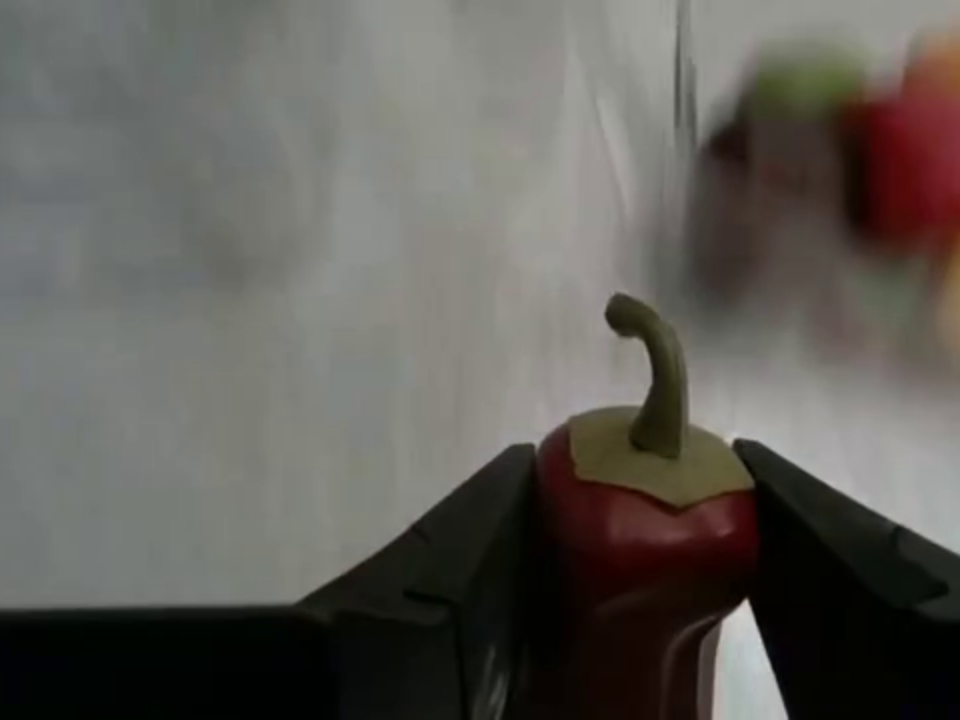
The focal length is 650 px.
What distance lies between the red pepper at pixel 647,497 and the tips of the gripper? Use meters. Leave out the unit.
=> 0.024
